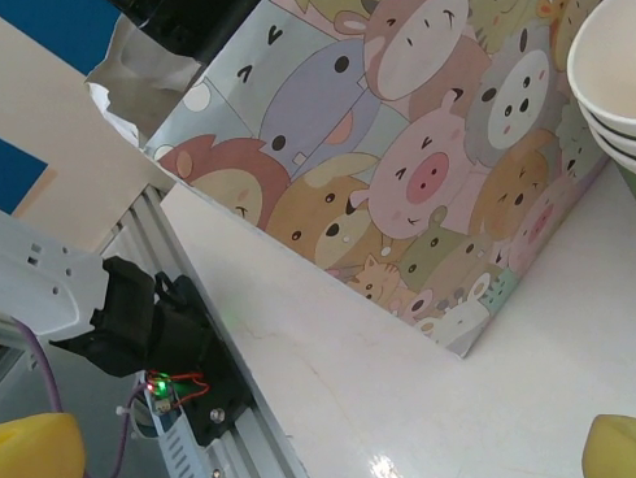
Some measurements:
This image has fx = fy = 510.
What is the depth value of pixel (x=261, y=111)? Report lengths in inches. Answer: Around 7.1 inches
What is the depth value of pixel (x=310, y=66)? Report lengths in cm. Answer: Around 18.1 centimeters
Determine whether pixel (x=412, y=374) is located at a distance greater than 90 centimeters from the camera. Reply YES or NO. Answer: NO
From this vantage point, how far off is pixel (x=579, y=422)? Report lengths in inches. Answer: Around 11.6 inches
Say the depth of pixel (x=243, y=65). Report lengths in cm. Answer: Around 16.9 centimeters
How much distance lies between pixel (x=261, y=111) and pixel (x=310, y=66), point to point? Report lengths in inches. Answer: Around 0.9 inches
